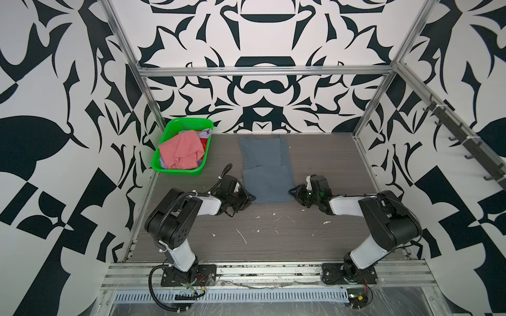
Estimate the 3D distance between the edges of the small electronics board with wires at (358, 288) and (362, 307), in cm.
5.6
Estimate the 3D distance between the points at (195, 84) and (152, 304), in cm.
93.8
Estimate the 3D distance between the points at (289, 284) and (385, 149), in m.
0.777
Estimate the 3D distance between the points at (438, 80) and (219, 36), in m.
0.865
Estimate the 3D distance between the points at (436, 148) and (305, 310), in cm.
75.1
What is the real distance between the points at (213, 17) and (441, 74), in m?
0.880
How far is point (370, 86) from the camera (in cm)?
103.3
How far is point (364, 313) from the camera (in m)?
0.682
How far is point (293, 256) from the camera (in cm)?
80.0
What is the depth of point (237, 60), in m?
0.933
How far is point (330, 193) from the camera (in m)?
0.777
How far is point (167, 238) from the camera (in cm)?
46.2
